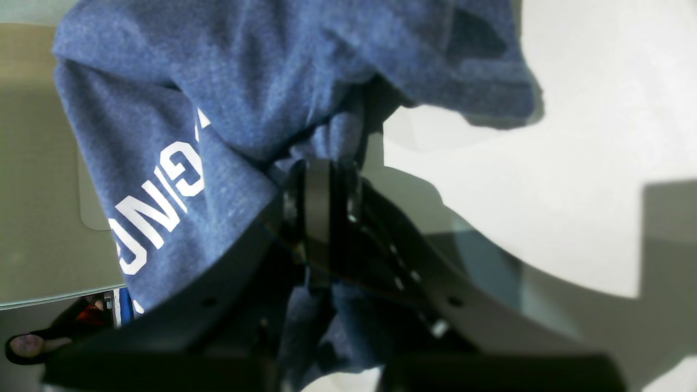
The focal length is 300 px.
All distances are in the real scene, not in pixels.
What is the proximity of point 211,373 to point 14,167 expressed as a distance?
624 millimetres

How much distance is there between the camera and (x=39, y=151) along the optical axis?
1.481 feet

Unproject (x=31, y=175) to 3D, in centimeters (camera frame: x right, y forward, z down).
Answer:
(-47.8, 44.4, -3.2)

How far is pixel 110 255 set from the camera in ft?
1.581

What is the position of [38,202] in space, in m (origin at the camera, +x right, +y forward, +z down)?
(-0.467, 0.443, 0.009)

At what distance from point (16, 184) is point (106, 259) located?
0.163 meters

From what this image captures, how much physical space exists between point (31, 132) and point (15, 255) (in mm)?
185

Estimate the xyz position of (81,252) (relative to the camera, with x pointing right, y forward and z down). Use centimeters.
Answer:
(-41.8, 46.4, 8.9)

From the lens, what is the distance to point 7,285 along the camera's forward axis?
412 millimetres

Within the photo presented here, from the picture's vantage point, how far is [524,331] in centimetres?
5.2

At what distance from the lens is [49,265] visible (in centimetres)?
44.1

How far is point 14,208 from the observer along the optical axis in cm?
42.8

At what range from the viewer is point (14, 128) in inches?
17.34

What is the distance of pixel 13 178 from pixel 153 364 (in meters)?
0.614

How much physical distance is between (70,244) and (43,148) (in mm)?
154

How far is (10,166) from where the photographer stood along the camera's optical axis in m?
0.432

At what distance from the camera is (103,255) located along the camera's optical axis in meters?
0.478
